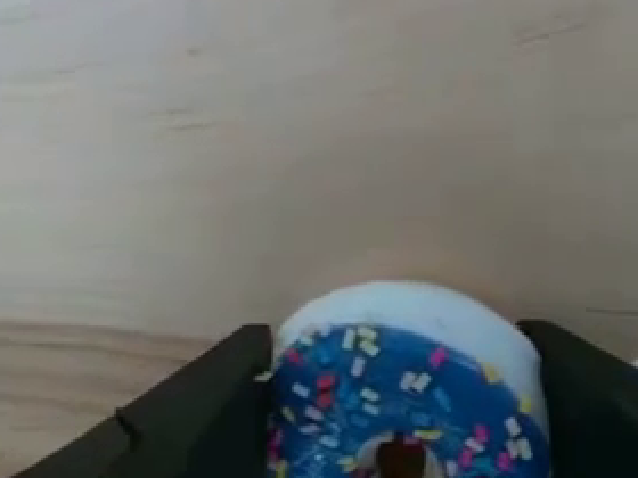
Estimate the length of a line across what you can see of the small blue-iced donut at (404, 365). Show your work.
Actual size ≈ 3.4 cm
Edge pixels: (270, 456), (547, 456)
Size in the image = 547 − 270 = 277 px
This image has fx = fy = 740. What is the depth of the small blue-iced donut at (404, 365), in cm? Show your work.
Depth = focal length × actual size / size in the image = 740 × 3.4 / 277 = 9.1 cm
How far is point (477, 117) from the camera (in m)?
0.097
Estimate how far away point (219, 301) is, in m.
0.113
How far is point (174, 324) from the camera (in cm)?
11.6
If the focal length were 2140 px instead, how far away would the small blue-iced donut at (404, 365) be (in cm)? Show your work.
Depth = focal length × actual size / size in the image = 2140 × 3.4 / 277 = 26.3 cm
